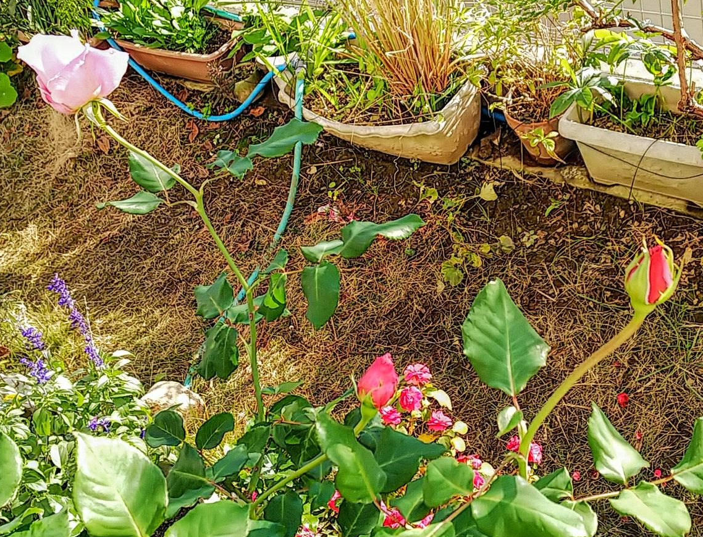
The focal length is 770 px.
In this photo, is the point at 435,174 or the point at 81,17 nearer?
the point at 435,174

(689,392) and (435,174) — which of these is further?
(435,174)

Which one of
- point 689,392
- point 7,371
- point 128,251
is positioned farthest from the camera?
point 128,251

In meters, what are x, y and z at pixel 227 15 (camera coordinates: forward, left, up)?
(2.58, 0.41, 0.85)

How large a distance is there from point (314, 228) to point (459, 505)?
1645 mm

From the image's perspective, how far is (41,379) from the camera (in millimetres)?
1380

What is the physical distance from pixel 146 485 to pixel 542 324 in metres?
1.45

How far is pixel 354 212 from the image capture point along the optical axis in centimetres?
228

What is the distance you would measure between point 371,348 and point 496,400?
0.36m

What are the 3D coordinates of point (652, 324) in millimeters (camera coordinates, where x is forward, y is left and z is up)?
(1805, -706, -131)

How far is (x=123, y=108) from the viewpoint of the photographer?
279cm

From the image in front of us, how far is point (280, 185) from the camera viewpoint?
7.93ft

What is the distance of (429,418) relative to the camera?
1705 millimetres

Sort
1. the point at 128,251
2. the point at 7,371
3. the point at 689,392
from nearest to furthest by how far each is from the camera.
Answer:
the point at 689,392, the point at 7,371, the point at 128,251

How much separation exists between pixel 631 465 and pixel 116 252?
2065mm

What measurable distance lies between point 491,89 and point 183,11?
3.66 feet

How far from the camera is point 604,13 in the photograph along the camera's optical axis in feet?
5.83

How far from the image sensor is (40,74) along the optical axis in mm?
861

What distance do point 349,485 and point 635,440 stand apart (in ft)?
4.08

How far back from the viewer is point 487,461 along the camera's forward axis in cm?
173

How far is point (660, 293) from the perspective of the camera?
60 cm

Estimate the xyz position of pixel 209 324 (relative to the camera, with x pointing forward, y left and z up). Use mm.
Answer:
(2189, 403, -158)
